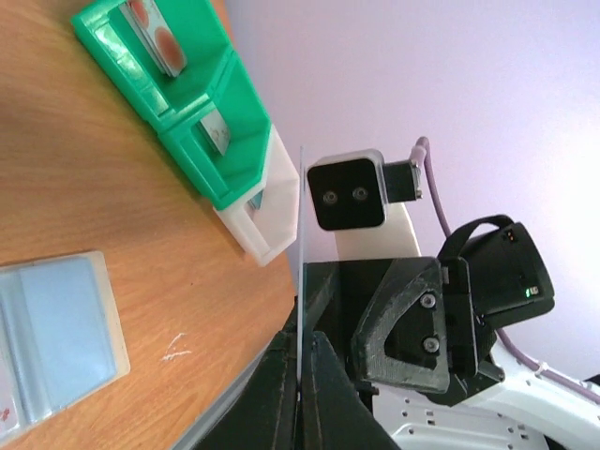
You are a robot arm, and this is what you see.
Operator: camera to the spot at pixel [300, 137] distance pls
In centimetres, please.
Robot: 73.4cm
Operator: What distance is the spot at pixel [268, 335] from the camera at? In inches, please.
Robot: 22.3in
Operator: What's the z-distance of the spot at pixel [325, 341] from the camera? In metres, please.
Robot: 0.086m
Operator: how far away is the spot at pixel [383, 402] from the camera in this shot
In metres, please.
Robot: 0.420m
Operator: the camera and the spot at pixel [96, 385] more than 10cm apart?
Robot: yes
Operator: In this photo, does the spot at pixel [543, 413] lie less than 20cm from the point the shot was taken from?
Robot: no
